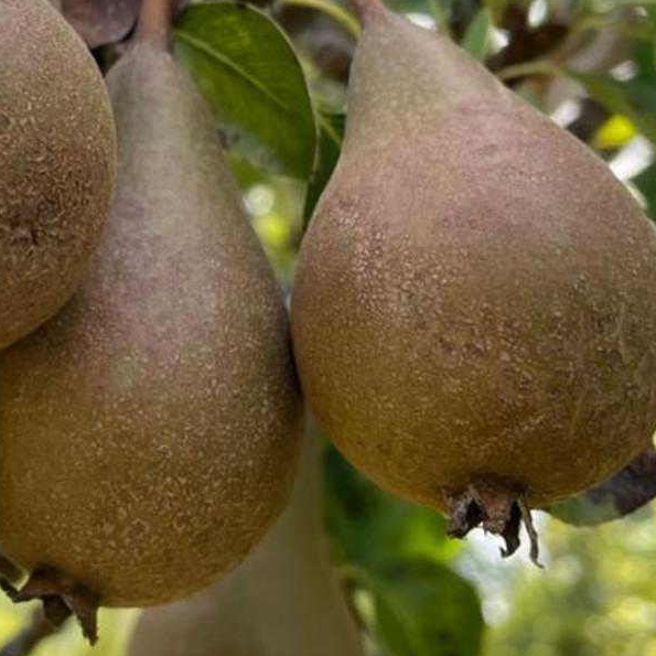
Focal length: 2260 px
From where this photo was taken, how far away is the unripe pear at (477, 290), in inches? 11.8 in
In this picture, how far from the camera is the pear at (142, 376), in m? 0.308 m
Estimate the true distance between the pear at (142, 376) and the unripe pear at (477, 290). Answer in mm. 47 mm
